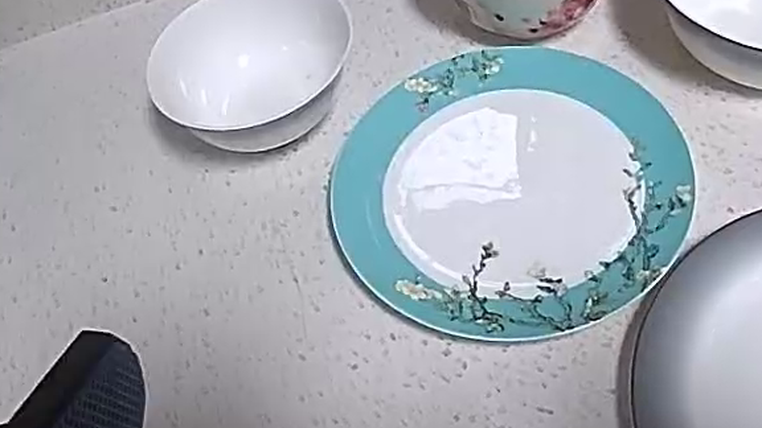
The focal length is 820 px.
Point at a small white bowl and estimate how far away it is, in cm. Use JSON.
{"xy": [246, 71], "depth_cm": 50.9}
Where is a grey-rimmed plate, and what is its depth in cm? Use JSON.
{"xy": [738, 322], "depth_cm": 39.2}
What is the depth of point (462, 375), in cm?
40.0
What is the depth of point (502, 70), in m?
0.519
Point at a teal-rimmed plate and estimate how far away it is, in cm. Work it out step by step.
Position in the image: (511, 197)
Edges: (330, 194), (692, 194)
Span in pixels = 692 − 330 = 362 px
Physical span ≈ 20.5 cm
Distance from the camera = focal length × physical span / span in pixels = 820 × 20.5 / 362 = 46.4 cm
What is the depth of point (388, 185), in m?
0.474
